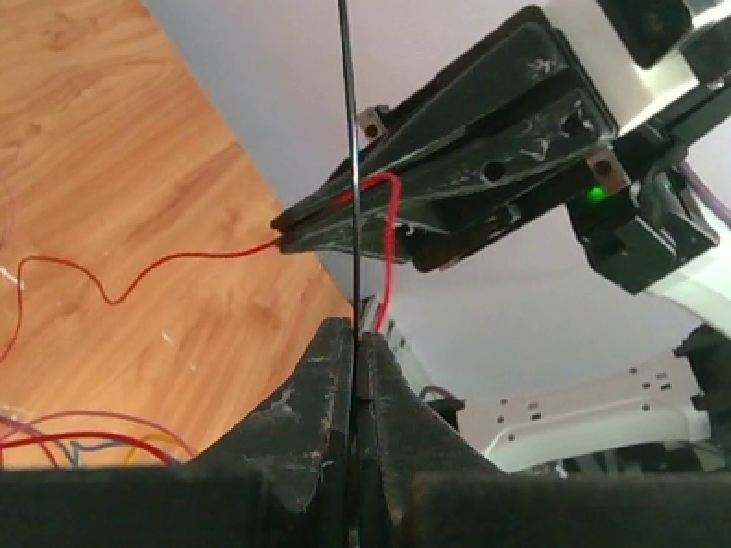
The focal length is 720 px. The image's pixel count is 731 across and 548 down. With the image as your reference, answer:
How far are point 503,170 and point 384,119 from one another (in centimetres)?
6.9

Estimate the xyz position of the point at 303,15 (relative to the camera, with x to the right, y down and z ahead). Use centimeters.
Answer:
(-6.9, -28.8, 79.4)

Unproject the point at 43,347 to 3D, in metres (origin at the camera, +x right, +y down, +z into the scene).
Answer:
(-0.213, 0.049, 0.473)

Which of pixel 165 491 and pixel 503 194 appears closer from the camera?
pixel 165 491

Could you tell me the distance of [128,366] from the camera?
0.531 m

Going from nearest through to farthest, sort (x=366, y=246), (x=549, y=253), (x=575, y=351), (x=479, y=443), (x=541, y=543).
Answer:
(x=541, y=543) → (x=366, y=246) → (x=479, y=443) → (x=549, y=253) → (x=575, y=351)

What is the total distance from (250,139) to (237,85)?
0.218ft

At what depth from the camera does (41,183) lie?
0.527 meters

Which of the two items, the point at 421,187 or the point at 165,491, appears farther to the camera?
the point at 421,187

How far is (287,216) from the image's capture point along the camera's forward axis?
0.828 feet

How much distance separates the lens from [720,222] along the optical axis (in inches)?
16.93

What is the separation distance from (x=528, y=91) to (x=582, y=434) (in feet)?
1.262

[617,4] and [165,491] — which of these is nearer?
[165,491]

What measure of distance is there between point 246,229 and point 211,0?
0.895ft

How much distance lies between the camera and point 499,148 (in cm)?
26.3

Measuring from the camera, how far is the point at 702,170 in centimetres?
80.1

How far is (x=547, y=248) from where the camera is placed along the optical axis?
2.930 feet

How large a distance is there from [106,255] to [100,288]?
0.105ft

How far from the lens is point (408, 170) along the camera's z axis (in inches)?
10.34

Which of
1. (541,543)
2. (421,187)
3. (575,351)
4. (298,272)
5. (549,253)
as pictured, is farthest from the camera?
(575,351)

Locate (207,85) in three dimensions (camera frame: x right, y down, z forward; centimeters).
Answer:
(-18.9, -22.5, 85.0)

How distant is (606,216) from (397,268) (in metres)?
0.572

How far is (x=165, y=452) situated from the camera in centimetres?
53.0
